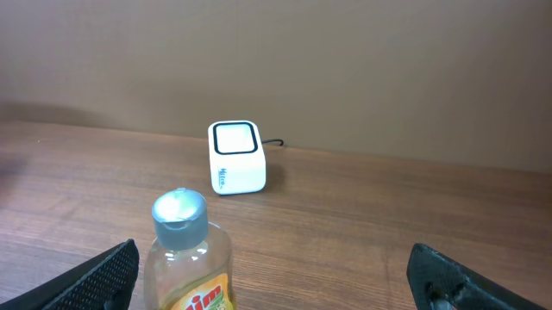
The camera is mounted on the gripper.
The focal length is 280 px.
Suppose a robot must pull the bottle at column 188, row 262, not push it, so it ends up further off-centre in the image. Which side of the bottle at column 188, row 262 should the gripper hold, left or right?
left
Suppose one were moved onto the camera's line of sight to the other, both keeping their distances. Which of the white barcode scanner or the bottle at column 188, row 262 would be blocked?
the white barcode scanner
Compared with the bottle at column 188, row 262, does the white barcode scanner have more room between it and the photo's bottom edge?
yes
In a top-to-bottom list of what's in the photo, would the white barcode scanner be placed after the bottle at column 188, row 262?
no
To put the bottle at column 188, row 262 at the image centre by sliding the object itself, should it move right or left?
right
In a depth map coloured red for near and blue for far, would the white barcode scanner be redder than the bottle at column 188, row 262?
no
